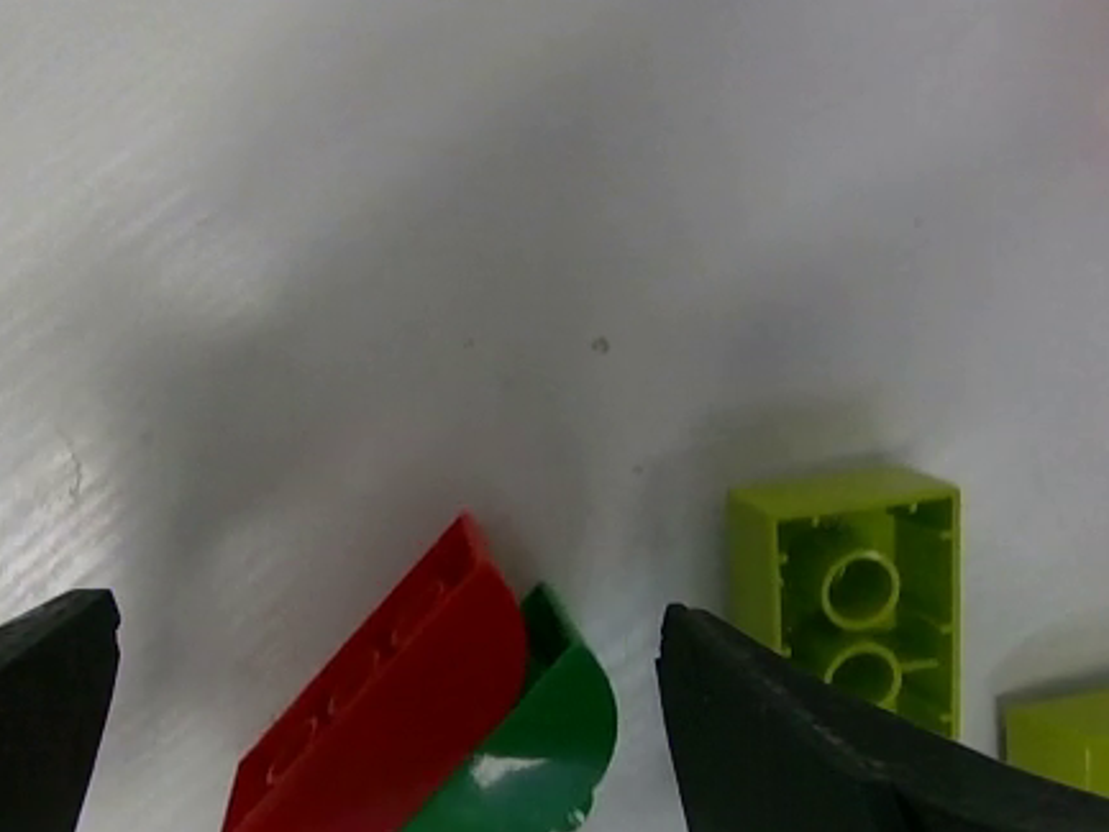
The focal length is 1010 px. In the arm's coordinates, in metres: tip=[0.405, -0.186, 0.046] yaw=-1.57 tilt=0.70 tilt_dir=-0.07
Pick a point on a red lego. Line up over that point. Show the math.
Red lego: pixel (426, 677)
Going straight down, the gripper lands at: (379, 586)
Error right in the image ≈ 0.006 m
Error up in the image ≈ -0.008 m
Image right, in the arm's axes = (cos(yaw), sin(yaw)) = (cos(-1.57), sin(-1.57)) = (0.001, -1.000)
Image up, in the arm's axes = (-sin(yaw), cos(yaw)) = (1.000, 0.001)
Move = error right × image right + error up × image up = 0.006 × (0.001, -1.000) + (-0.008) × (1.000, 0.001) = (-0.008, -0.006) m
New position = tip + move = (0.405, -0.186) + (-0.008, -0.006) = (0.397, -0.192) m
Length of the move = √((-0.008)² + (-0.006)²) = 0.010 m
Lined up to begin with (within 0.02 m)? 0.010 < 0.02, so yes
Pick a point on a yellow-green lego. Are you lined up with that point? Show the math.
Yellow-green lego: pixel (846, 556)
Going straight down, the gripper lands at: (379, 586)
Error right in the image ≈ 0.074 m
Error up in the image ≈ 0.008 m
Image right, in the arm's axes = (cos(yaw), sin(yaw)) = (cos(-1.57), sin(-1.57)) = (0.001, -1.000)
Image up, in the arm's axes = (-sin(yaw), cos(yaw)) = (1.000, 0.001)
Move = error right × image right + error up × image up = 0.074 × (0.001, -1.000) + 0.008 × (1.000, 0.001) = (0.008, -0.074) m
New position = tip + move = (0.405, -0.186) + (0.008, -0.074) = (0.413, -0.260) m
Length of the move = √(0.008² + (-0.074)²) = 0.074 m
Lined up (within 0.02 m)? 0.074 ≥ 0.02, so no
